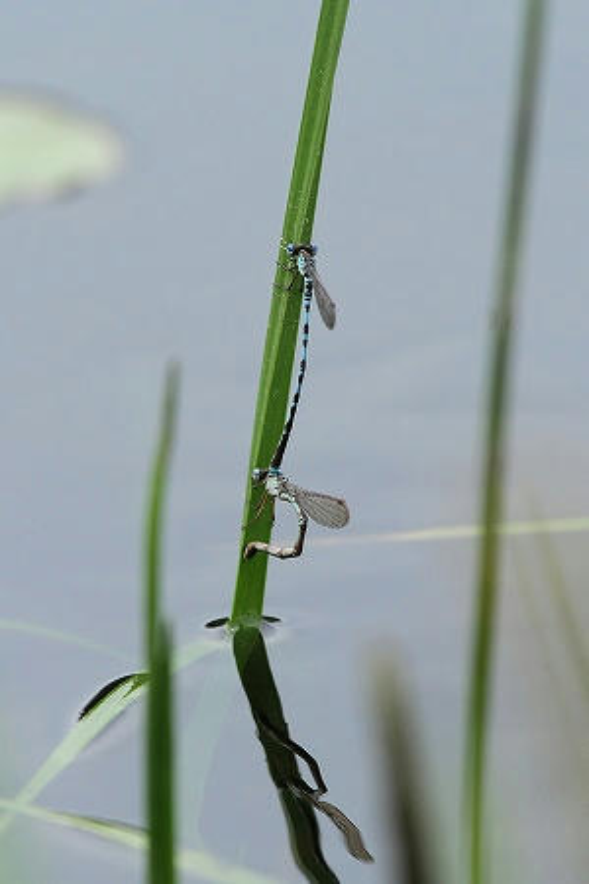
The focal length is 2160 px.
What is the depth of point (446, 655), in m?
0.33
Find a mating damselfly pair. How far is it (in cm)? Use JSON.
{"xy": [275, 476], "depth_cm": 32.6}
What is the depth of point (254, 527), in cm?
32.4
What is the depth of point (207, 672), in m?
0.33
